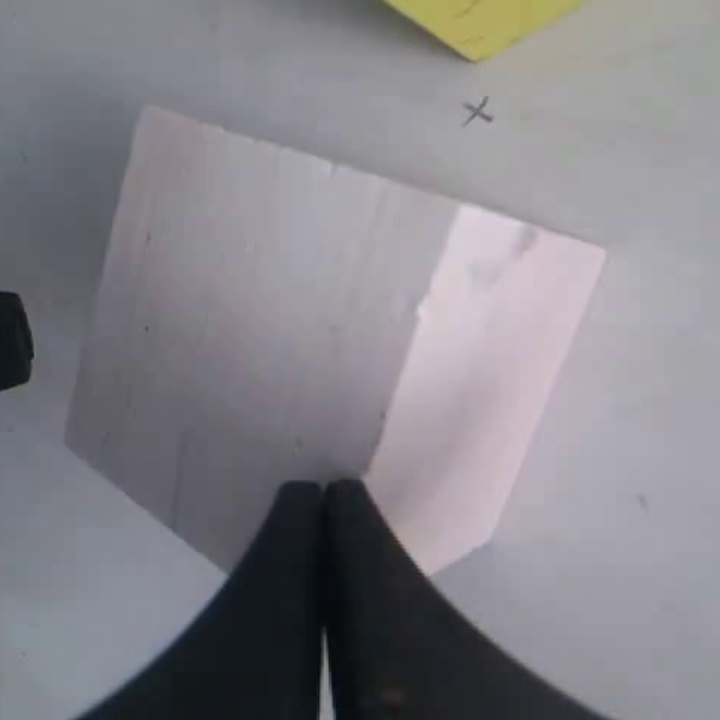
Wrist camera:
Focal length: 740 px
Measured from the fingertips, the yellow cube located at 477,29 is thirteen centimetres away.
